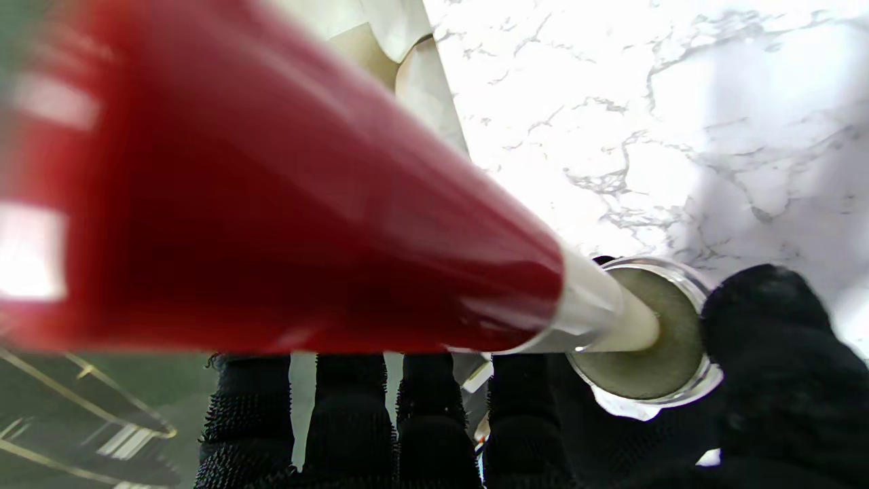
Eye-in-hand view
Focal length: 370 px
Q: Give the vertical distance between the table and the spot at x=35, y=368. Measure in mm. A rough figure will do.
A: About 617 millimetres.
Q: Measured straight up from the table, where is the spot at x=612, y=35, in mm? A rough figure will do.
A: About 0 millimetres.
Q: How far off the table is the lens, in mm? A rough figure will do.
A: About 261 millimetres.
